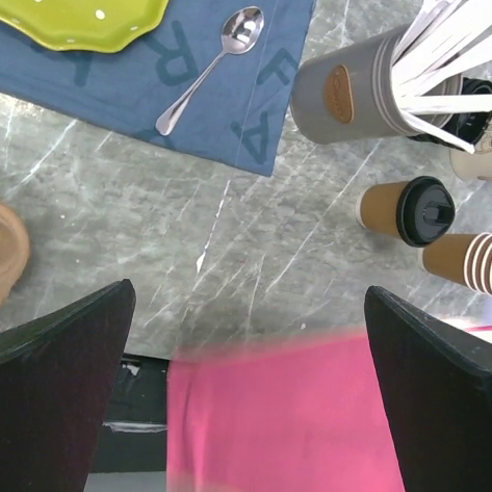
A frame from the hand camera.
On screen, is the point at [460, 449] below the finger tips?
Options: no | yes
yes
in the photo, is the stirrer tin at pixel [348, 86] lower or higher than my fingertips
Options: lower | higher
higher
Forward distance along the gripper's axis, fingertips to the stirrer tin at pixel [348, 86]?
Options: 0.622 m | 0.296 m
0.296 m
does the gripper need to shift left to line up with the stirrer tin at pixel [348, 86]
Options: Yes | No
No
